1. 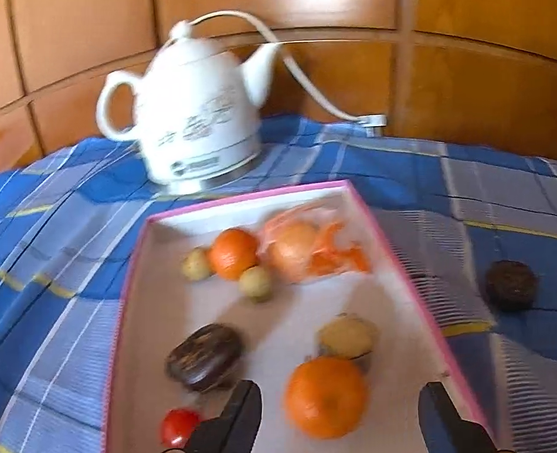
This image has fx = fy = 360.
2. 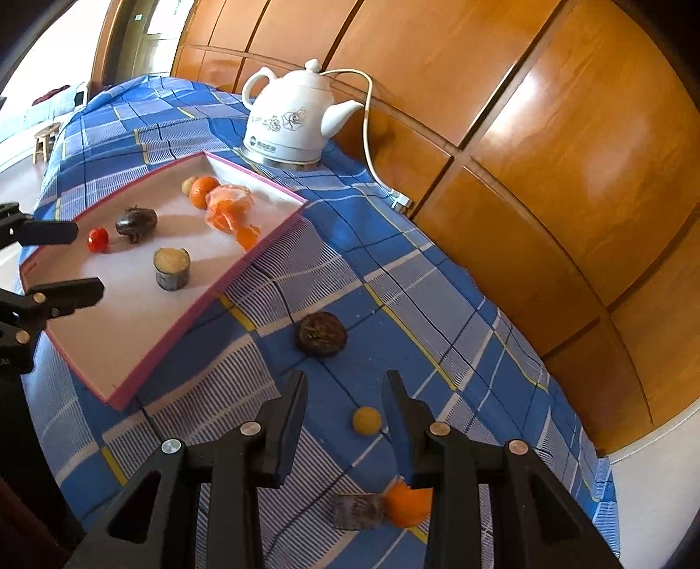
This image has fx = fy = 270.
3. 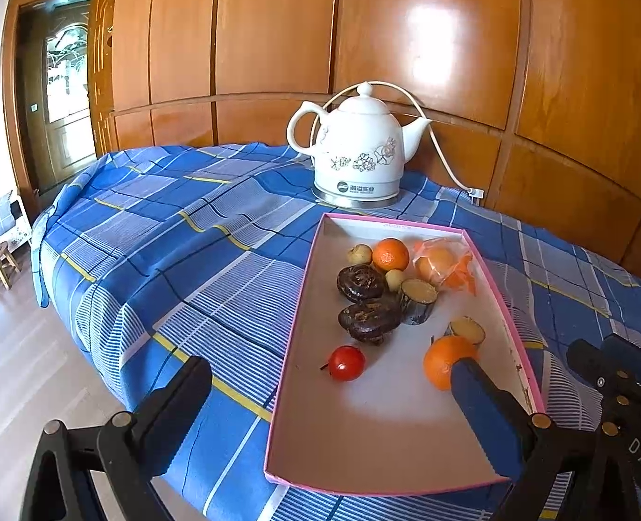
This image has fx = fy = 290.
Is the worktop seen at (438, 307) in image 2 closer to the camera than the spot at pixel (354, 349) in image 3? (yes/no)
No
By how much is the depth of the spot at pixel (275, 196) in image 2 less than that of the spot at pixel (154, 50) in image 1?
22.9cm
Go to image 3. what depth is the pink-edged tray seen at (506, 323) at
Approx. 21.5cm
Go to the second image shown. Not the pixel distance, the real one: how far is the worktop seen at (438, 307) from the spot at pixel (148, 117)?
Approx. 73.2cm
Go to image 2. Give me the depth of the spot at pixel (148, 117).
Approx. 38.2cm
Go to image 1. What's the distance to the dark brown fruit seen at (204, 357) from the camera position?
Approx. 18.2cm
